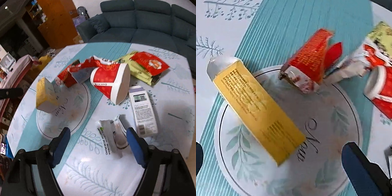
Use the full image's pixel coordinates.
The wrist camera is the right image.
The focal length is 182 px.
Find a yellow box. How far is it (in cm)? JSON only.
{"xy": [256, 110], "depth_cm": 18.2}
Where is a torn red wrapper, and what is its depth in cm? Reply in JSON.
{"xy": [308, 63], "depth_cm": 21.0}
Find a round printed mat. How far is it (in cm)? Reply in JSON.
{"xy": [326, 178], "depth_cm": 21.1}
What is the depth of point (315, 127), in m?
0.233
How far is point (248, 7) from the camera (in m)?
0.294
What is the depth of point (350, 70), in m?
0.199
